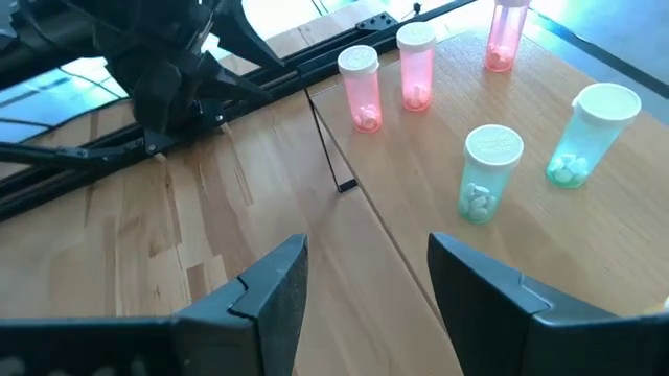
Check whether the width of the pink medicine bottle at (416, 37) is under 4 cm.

yes

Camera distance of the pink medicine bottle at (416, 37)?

Maybe 22.6 cm.

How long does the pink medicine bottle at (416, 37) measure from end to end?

6.5 cm end to end.

